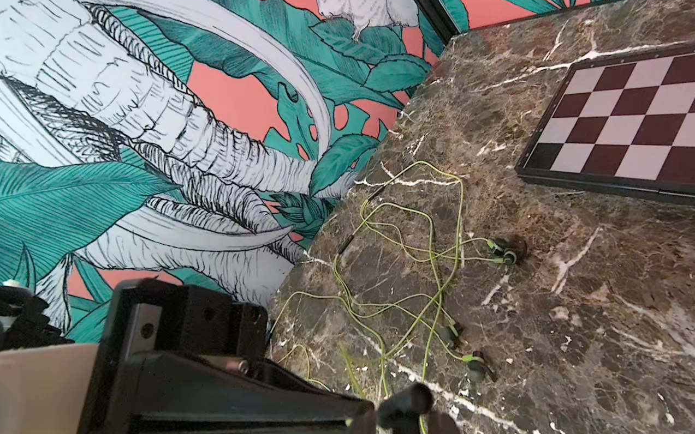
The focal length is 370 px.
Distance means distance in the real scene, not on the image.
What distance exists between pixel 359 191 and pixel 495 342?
40.1 centimetres

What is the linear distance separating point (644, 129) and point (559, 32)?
0.268 metres

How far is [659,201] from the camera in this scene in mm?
275

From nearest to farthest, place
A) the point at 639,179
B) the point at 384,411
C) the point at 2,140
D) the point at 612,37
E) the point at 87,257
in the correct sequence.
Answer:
the point at 384,411
the point at 639,179
the point at 612,37
the point at 2,140
the point at 87,257

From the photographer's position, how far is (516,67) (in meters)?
0.520

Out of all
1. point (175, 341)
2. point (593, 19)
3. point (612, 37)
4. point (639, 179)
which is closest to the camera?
point (175, 341)

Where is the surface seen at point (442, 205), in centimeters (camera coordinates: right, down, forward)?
(13.1, -1.3, 48.5)

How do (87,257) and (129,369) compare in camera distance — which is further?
(87,257)

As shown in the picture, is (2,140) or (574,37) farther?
(2,140)

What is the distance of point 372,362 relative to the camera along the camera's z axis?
0.433 metres

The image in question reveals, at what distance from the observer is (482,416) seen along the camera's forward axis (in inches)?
11.86

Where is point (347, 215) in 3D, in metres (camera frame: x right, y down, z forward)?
(0.005, -0.002, 0.667)

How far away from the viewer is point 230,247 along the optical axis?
732mm

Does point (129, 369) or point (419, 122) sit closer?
point (129, 369)

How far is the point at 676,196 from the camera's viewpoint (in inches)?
10.10

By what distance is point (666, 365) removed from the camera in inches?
8.76

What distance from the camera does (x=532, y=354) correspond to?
0.296 metres

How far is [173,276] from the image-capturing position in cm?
70.8

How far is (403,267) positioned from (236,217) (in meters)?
0.374

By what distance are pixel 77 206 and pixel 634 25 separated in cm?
81.0

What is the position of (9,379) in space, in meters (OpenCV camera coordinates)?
(-0.085, 0.039, 0.106)

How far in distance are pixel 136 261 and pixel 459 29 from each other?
0.746 metres

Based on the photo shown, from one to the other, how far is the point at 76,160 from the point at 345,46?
471mm
